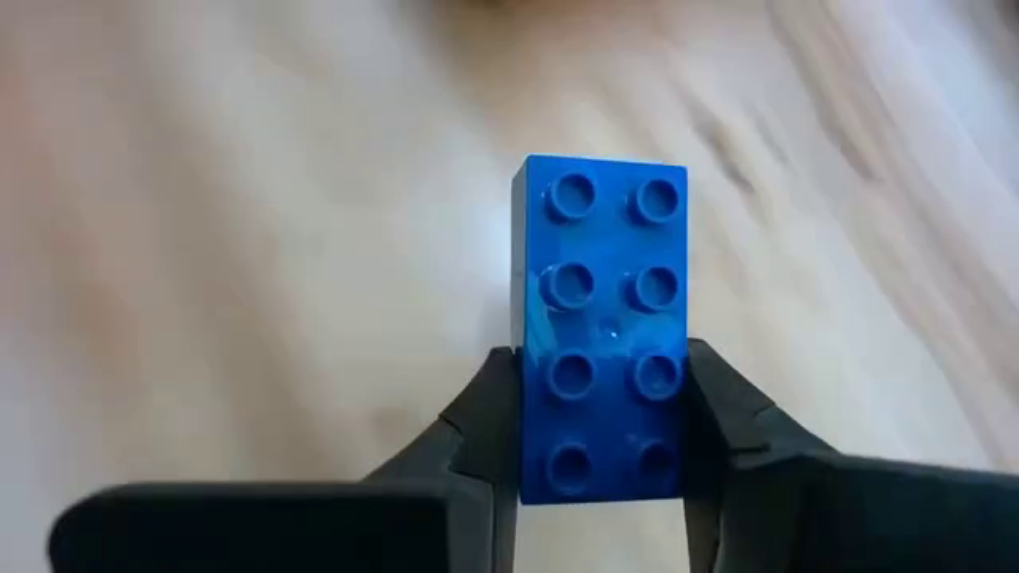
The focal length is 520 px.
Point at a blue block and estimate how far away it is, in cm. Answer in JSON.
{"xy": [599, 209], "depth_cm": 9.4}
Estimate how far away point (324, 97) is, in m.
0.193
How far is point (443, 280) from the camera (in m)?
0.184
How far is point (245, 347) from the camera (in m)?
0.178
